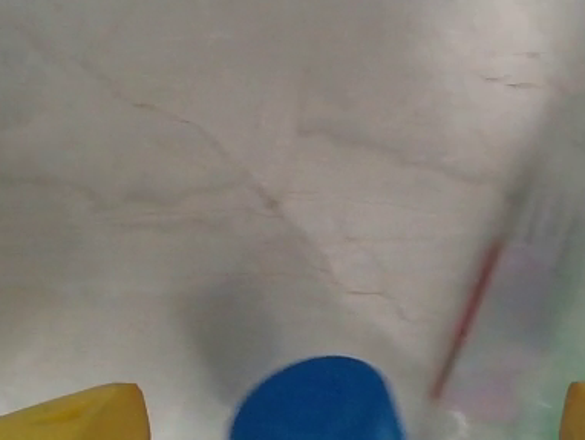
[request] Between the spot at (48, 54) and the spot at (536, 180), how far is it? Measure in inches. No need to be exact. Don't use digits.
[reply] Five inches
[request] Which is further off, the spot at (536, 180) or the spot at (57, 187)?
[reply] The spot at (536, 180)
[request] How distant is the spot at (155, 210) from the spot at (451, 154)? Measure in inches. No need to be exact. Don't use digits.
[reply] Three inches
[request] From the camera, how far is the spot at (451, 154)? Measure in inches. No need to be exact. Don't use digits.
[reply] Six inches
